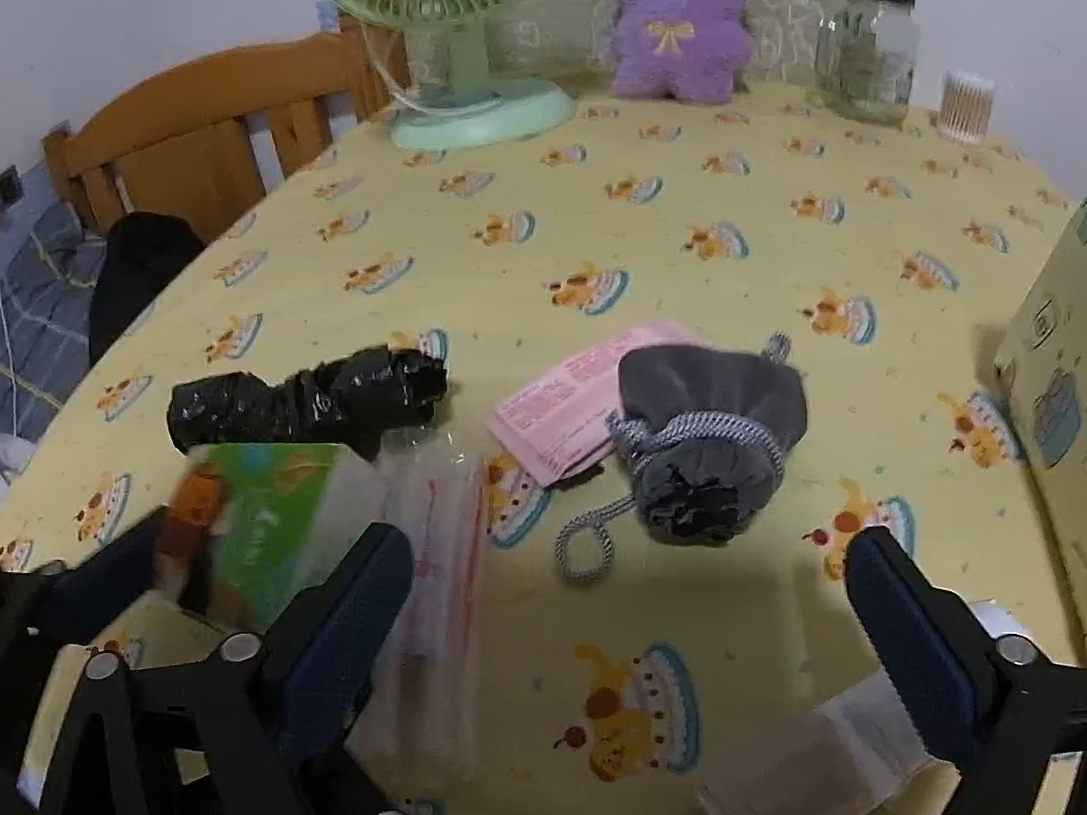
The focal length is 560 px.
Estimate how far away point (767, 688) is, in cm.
12.6
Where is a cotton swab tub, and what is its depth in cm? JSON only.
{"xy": [968, 105], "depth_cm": 43.5}
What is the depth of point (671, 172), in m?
0.360
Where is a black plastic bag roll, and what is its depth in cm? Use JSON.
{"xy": [298, 399], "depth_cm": 16.8}
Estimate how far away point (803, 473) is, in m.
0.178
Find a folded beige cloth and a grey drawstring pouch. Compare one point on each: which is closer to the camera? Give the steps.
Folded beige cloth: pixel (814, 780), depth ≈ 9.5 cm
Grey drawstring pouch: pixel (706, 445), depth ≈ 14.1 cm
Comparison: 9.5 < 14.1
Closer: folded beige cloth
